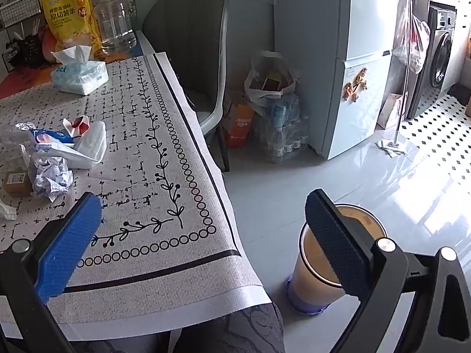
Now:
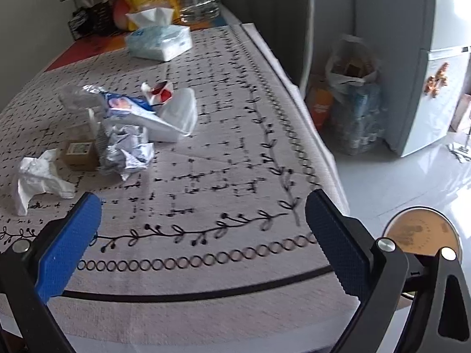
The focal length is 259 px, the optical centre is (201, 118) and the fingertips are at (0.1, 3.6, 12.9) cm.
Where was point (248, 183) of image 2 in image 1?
[144, 198]
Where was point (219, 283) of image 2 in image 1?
[124, 273]
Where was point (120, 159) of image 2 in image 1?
[46, 185]
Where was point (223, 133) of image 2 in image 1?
[127, 158]
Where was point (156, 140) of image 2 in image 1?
[75, 168]
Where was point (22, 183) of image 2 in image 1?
out of view
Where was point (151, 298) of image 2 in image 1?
[77, 288]
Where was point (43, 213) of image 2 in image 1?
out of view
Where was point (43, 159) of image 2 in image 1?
out of view
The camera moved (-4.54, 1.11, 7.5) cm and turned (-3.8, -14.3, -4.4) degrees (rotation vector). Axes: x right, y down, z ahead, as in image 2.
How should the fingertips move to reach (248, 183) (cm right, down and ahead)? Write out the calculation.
Same point in image 1: (144, 198)
Lens distortion: too large to triangulate
Depth ~ 24.4 cm
Right of the camera ~ 4.6 cm
Down from the camera ~ 6.3 cm
Offset = (right, down, depth) - fingertips = (4.6, 6.3, 24.4) - (0.1, 3.6, 12.9) = (4.5, 2.7, 11.5) cm
Is that point where the fingertips would close? no
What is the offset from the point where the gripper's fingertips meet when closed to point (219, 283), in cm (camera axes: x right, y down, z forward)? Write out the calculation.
Same point in image 1: (124, 273)
Lens distortion: too large to triangulate
Depth ~ 16.8 cm
Right of the camera ~ 1.3 cm
Down from the camera ~ 12.6 cm
Offset = (right, down, depth) - fingertips = (1.3, 12.6, 16.8) - (0.1, 3.6, 12.9) = (1.2, 9.0, 3.9) cm
Is that point where the fingertips would close? no
